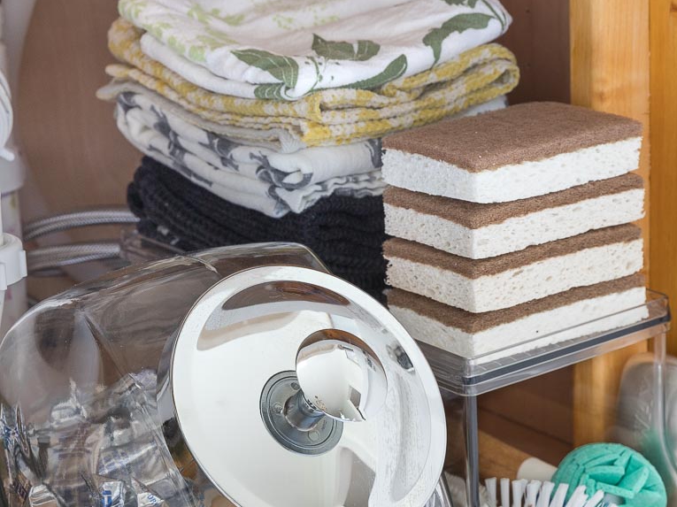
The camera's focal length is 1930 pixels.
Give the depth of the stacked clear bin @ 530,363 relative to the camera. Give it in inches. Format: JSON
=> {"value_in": 35.6}
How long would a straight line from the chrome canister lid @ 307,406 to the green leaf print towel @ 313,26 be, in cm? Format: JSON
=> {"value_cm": 28.0}
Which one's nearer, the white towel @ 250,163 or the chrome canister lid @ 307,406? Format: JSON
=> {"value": "chrome canister lid"}
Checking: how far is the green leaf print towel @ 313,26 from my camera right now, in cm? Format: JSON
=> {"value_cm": 101.6}
